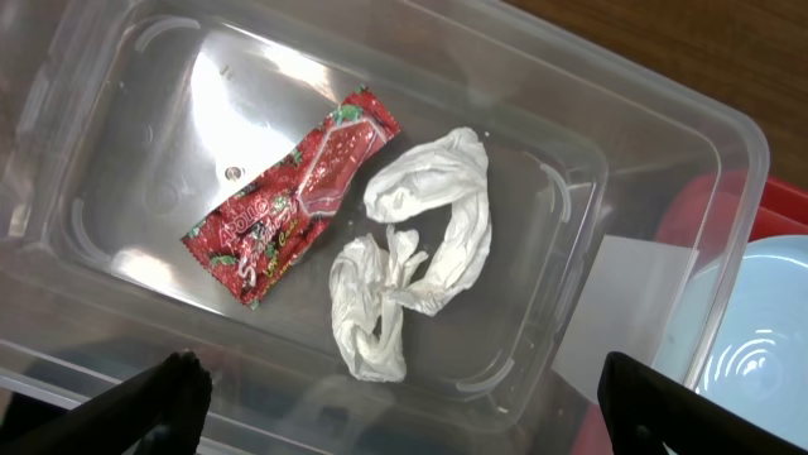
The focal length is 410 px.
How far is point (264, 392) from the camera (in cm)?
24.1
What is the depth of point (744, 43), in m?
0.261
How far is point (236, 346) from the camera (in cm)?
23.9
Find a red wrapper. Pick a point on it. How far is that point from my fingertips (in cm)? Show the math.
Where the fingertips would meet: pixel (400, 374), depth ≈ 9.5 cm
Red wrapper: pixel (250, 238), depth ≈ 22.7 cm
Forward = object depth - fingertip depth = 22.7 - 9.5 = 13.2 cm
Right of the fingertips ≈ -8.4 cm
Down from the fingertips ≈ -2.9 cm
Total distance = sqrt(forward^2 + right^2 + down^2) = sqrt(13.2^2 + (-8.4)^2 + (-2.9)^2) = 15.9 cm
